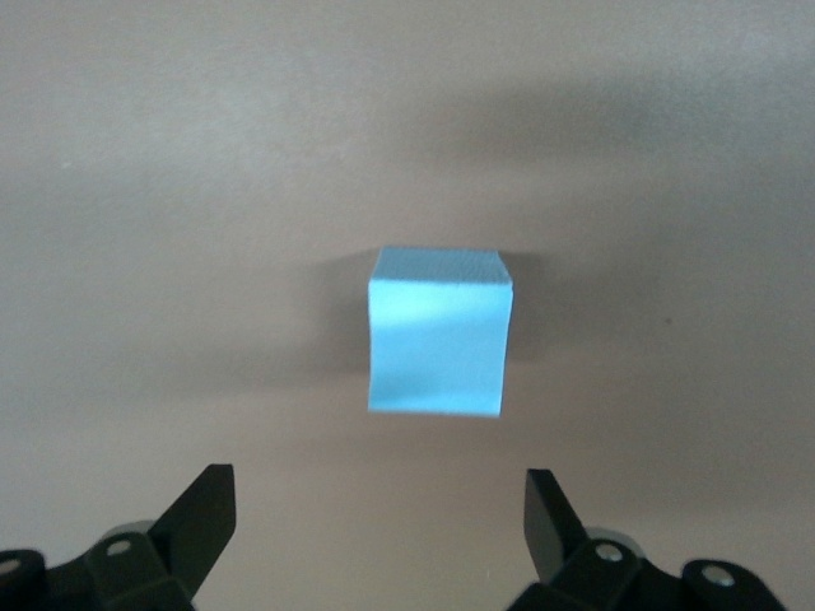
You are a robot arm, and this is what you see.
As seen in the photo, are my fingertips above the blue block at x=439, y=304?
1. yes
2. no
2
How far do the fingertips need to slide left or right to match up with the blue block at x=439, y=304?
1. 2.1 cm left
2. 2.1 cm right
2
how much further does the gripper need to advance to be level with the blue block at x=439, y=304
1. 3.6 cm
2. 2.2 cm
1
